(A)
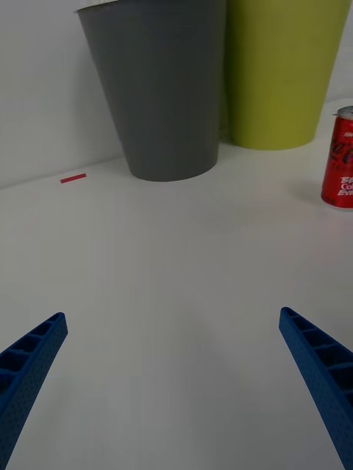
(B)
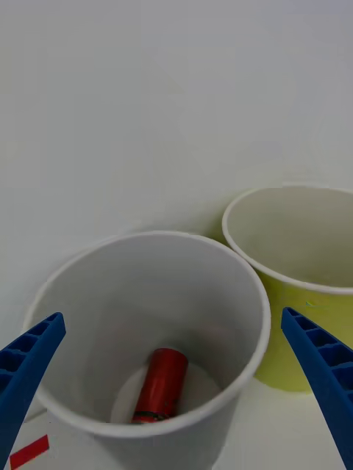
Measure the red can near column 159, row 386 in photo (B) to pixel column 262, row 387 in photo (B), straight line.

approx 0.147 meters

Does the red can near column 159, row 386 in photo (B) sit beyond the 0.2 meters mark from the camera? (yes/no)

yes

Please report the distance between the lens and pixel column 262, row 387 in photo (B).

Close to 0.405 meters.

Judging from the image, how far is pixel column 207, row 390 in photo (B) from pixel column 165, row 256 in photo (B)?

I get 0.210 meters.

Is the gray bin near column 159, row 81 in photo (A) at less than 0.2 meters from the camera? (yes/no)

no

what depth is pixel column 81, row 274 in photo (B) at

Its depth is about 0.308 meters.

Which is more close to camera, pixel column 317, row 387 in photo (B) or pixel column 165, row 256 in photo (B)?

Should be pixel column 317, row 387 in photo (B).

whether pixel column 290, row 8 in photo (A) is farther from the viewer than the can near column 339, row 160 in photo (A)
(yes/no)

yes

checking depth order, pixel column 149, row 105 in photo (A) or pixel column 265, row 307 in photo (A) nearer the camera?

Looks like pixel column 265, row 307 in photo (A).

